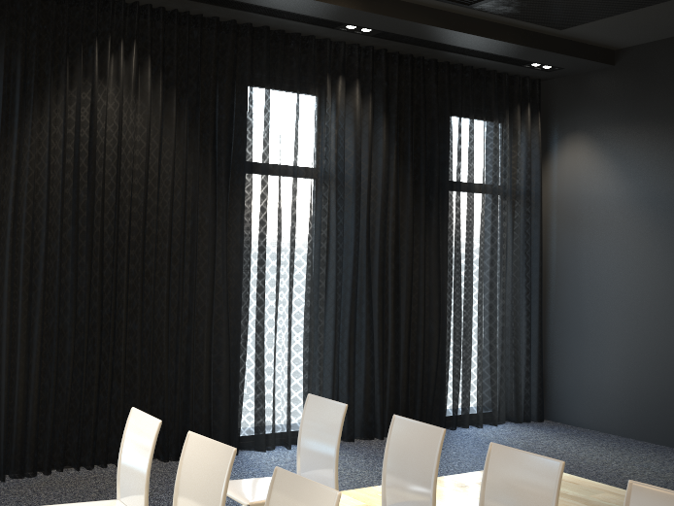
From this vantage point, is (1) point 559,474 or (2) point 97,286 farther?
(2) point 97,286

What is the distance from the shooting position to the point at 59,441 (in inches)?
240

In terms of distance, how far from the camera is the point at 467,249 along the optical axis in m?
8.25

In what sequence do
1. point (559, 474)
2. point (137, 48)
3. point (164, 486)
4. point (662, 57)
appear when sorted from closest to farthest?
1. point (559, 474)
2. point (164, 486)
3. point (137, 48)
4. point (662, 57)

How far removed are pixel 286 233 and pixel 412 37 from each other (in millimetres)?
2027

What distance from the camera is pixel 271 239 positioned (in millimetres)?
7053

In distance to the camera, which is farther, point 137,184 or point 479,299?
point 479,299

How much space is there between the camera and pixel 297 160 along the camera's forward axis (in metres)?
7.15

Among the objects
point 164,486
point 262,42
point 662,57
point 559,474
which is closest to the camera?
point 559,474

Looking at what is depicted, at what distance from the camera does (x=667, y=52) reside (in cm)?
785

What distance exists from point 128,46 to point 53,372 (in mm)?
2462

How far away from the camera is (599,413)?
27.6 ft

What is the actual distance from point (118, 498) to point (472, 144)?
17.5 ft

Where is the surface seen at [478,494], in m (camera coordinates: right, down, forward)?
(0.96, 1.64, 5.99)

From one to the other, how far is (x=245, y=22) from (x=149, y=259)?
214cm

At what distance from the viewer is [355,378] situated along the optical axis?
760 centimetres

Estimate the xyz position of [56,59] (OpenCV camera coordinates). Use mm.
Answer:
(-2029, -1398, 6116)

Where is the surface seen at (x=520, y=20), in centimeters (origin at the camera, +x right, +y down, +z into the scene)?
(158, -200, 739)

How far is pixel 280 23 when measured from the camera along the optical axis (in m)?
7.05

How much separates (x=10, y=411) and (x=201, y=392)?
55.6 inches

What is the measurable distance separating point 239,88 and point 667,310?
427 centimetres

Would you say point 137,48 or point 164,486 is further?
point 137,48

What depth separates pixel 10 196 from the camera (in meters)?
5.84
